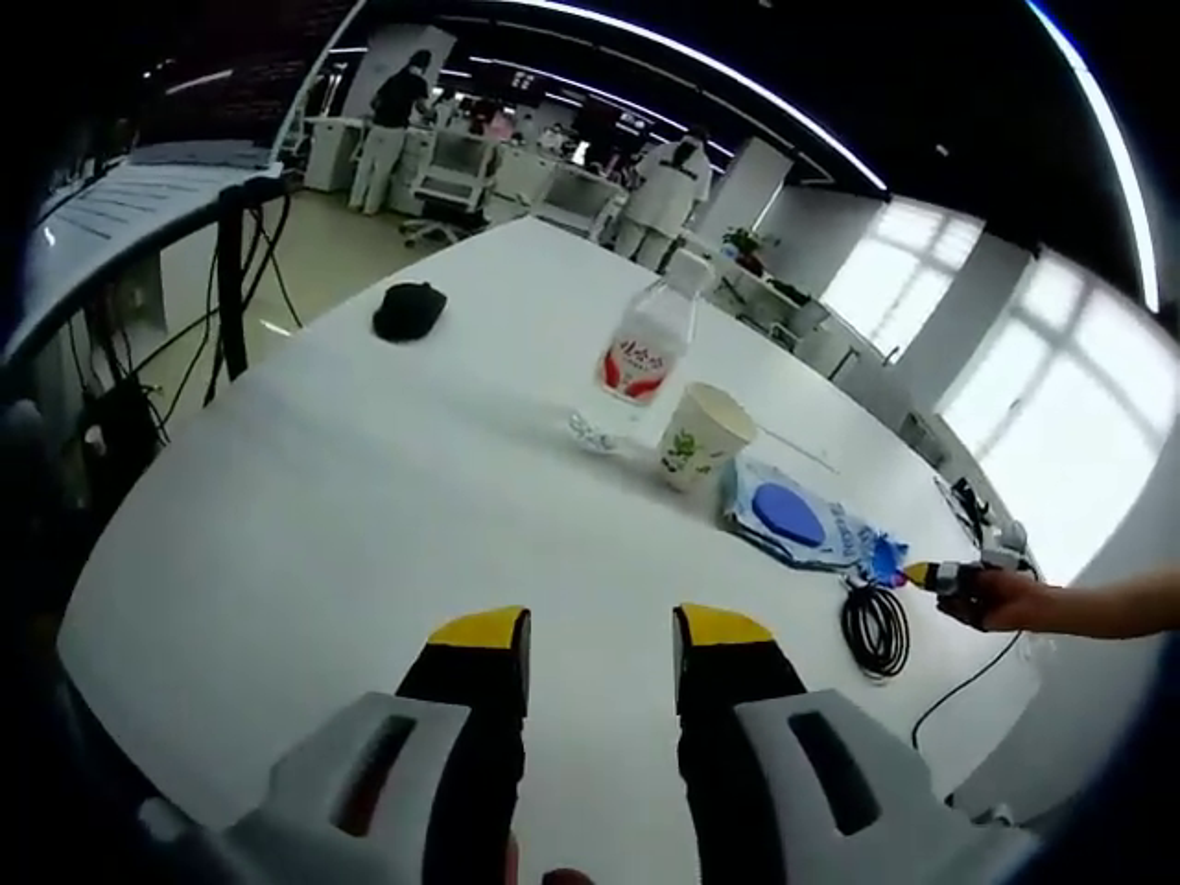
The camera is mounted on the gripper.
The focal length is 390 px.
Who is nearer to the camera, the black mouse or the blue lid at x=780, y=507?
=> The black mouse
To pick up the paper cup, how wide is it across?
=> 5.9 centimetres
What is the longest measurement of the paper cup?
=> 9.2 centimetres
